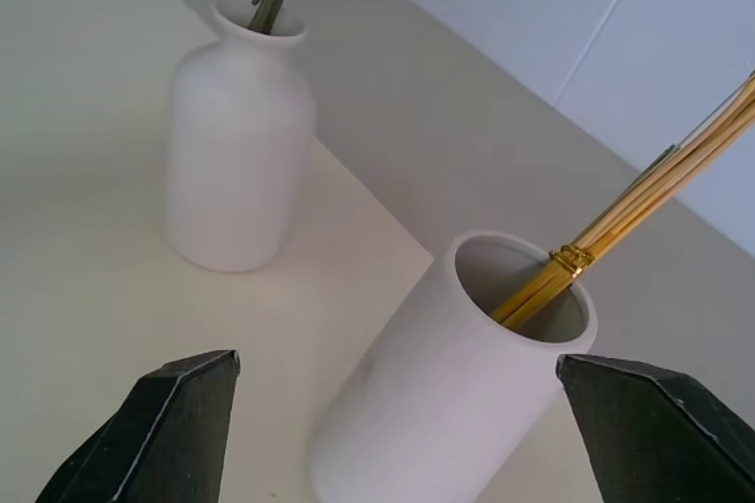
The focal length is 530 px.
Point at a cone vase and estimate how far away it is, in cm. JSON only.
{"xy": [431, 423], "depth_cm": 19.2}
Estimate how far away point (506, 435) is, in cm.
19.5
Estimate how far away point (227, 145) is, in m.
0.268
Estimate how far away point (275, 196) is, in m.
0.302
